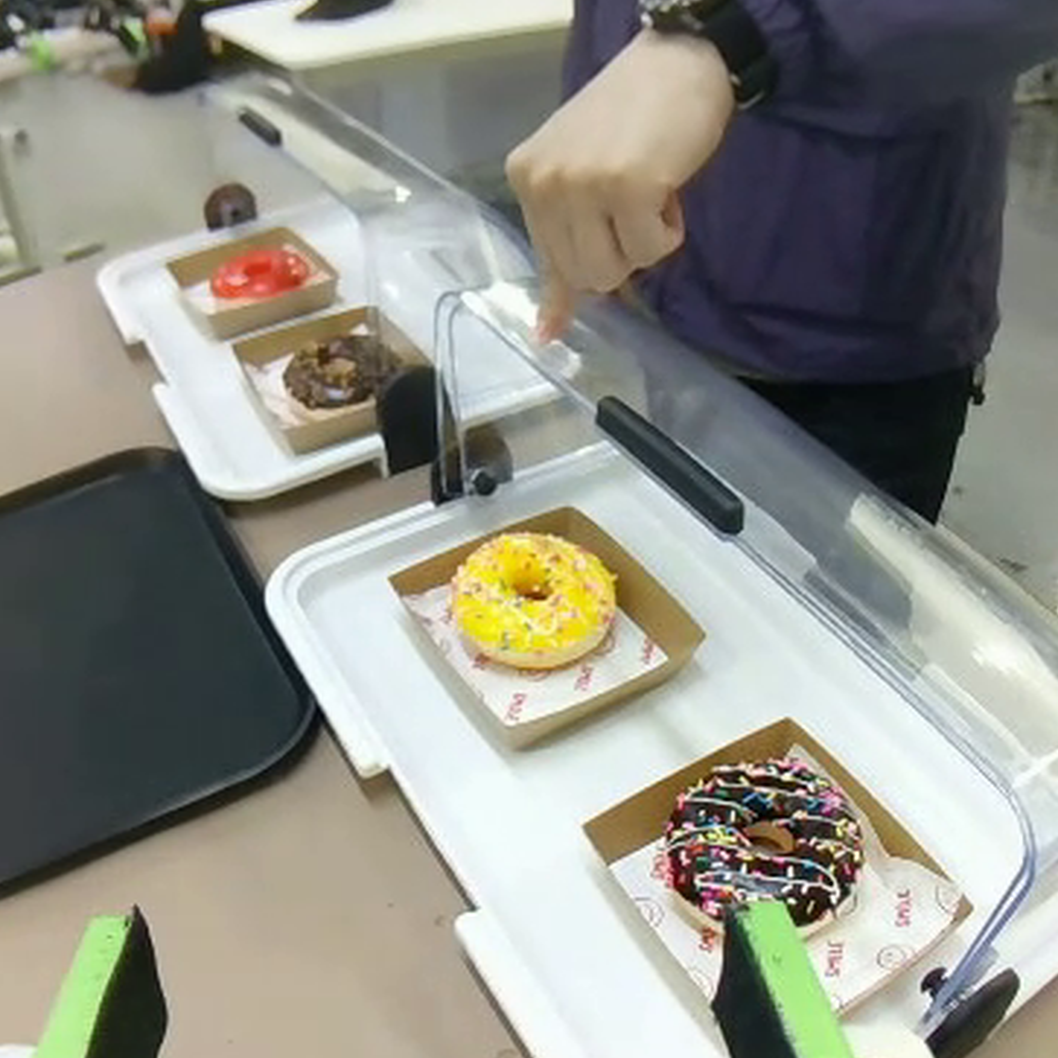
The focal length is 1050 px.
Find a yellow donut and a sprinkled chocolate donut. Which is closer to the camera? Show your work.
Yellow donut: at (534, 598), depth ≈ 61.1 cm
Sprinkled chocolate donut: at (759, 832), depth ≈ 46.4 cm
Compare the depths: 46.4 < 61.1
Closer to the camera: sprinkled chocolate donut
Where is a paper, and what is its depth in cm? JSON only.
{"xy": [902, 910], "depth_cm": 43.8}
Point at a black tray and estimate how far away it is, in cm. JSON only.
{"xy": [80, 665], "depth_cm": 61.2}
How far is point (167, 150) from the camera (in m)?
2.75
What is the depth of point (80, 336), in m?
0.92
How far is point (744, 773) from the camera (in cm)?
49.0
